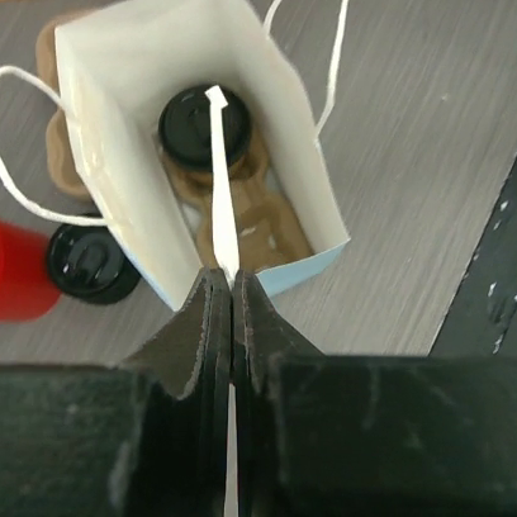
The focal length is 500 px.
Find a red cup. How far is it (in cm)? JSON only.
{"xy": [15, 292], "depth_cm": 46.8}
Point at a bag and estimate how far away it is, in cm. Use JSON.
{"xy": [190, 32], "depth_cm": 39.5}
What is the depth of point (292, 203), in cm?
51.6
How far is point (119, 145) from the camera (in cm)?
41.2
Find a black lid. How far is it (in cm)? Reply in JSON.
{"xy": [91, 270], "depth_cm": 50.9}
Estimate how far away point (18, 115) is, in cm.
61.1
